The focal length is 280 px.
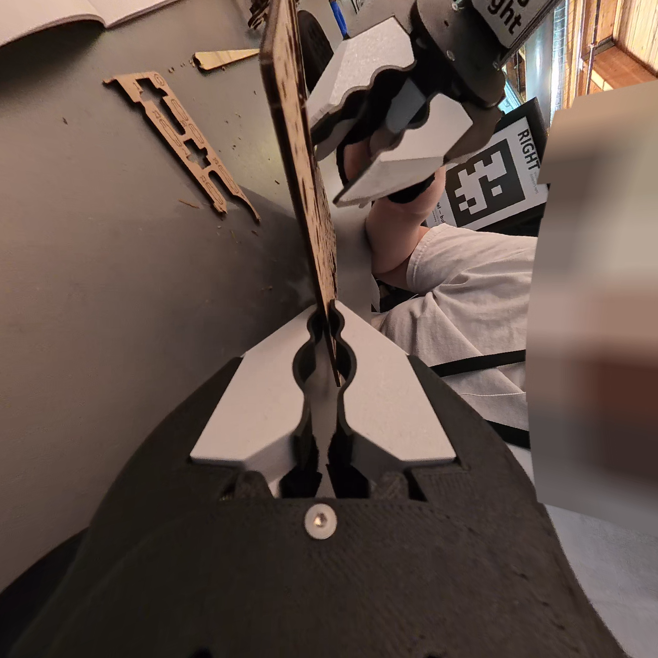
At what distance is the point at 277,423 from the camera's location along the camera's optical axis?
0.072m

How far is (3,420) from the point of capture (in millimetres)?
73

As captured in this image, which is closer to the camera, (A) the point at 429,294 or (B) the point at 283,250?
(B) the point at 283,250

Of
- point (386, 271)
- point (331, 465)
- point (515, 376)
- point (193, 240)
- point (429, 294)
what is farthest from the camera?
point (386, 271)

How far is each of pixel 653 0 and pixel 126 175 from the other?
244.23 inches

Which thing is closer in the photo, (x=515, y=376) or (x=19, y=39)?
(x=19, y=39)

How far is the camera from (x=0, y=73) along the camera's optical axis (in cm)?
8.9

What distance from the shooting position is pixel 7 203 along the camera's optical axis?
83 mm

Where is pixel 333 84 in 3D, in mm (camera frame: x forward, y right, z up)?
(120, 2, 106)

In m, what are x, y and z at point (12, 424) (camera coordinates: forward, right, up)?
(0.074, -0.085, -0.026)

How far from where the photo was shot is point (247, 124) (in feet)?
0.656

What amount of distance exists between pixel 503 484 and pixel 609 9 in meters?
6.873

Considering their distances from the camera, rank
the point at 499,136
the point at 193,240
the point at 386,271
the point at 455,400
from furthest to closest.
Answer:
the point at 499,136 > the point at 386,271 > the point at 193,240 > the point at 455,400

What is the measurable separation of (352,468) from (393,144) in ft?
0.647

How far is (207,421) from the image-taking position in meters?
0.073

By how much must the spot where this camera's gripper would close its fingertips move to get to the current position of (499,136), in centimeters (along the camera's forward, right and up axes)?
(50.0, 40.4, 44.0)

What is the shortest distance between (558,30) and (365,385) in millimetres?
6818

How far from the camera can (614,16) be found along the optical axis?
12.465ft

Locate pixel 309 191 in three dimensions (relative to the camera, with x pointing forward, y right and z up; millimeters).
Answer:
(92, -6, 46)

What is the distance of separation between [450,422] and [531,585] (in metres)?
0.033

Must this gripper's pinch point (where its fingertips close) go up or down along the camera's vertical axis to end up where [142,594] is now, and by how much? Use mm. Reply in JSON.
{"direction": "down", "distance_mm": 55}

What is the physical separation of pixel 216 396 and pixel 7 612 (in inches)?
2.49

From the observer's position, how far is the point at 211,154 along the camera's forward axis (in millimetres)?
156

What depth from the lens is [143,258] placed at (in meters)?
0.114

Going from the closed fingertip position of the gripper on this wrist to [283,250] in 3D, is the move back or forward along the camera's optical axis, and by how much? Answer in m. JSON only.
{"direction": "forward", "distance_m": 0.051}

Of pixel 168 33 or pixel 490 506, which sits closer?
pixel 490 506

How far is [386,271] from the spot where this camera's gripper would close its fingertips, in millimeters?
313
